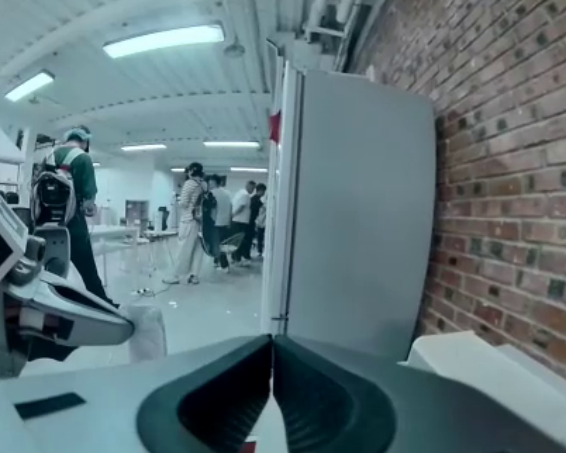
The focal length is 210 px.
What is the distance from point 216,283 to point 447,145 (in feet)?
9.635

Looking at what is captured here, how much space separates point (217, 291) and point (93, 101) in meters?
3.953

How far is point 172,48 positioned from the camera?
6.168 feet

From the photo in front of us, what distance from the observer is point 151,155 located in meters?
3.570

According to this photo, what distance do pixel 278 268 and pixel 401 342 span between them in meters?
0.563

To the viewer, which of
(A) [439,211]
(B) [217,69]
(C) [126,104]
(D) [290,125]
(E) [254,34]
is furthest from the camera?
(C) [126,104]

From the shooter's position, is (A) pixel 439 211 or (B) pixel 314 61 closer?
(A) pixel 439 211

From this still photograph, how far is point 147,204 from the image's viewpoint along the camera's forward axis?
11.957ft

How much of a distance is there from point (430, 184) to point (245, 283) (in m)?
2.712

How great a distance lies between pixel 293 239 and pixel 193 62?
2884mm

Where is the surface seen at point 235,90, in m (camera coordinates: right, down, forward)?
(-0.714, -2.107, 2.921)

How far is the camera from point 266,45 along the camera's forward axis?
197.6 centimetres

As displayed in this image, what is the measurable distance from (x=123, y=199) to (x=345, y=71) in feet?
14.171

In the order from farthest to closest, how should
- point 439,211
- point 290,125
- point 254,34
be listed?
point 254,34 → point 439,211 → point 290,125

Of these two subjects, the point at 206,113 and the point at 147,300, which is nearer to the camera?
the point at 147,300

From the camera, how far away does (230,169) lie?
3.800m

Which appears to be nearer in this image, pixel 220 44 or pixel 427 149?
pixel 427 149

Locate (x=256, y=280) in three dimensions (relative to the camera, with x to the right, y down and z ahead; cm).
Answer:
(-39.2, 82.3, 313.8)

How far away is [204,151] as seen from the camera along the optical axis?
12.016ft

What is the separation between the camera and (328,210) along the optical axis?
2.084 feet

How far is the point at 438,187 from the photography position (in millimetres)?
723

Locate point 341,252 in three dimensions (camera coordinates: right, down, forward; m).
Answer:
(0.182, 0.081, 0.646)

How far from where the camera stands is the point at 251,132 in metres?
3.709
